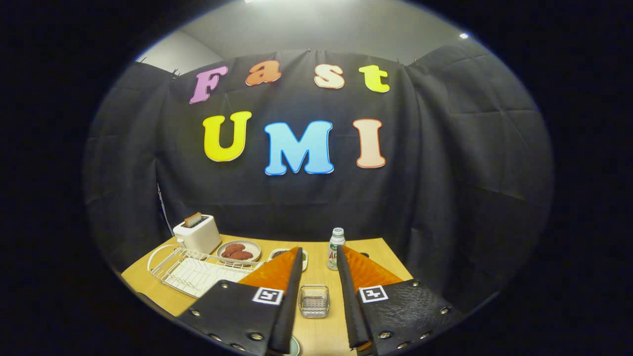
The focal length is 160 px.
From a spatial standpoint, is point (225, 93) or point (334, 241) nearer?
point (334, 241)

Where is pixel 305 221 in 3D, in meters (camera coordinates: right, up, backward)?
(-0.083, -0.228, -0.843)

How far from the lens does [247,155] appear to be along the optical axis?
76.4 centimetres

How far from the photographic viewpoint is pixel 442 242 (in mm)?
614

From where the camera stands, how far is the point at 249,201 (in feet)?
2.630

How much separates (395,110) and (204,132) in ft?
3.616

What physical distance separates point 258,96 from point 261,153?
38.0 cm

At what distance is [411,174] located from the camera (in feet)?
2.611

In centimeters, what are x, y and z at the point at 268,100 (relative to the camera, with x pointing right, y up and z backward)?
(-27.8, 51.3, -72.4)

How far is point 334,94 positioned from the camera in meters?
0.748

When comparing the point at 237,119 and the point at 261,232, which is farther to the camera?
the point at 261,232

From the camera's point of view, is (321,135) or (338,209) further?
(338,209)

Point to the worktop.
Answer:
(316, 331)

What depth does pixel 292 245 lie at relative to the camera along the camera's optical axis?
0.704 m

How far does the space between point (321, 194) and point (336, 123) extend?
0.422m

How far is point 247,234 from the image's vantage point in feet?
2.710

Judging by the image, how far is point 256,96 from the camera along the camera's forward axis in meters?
0.712

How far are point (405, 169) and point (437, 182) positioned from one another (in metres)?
0.202
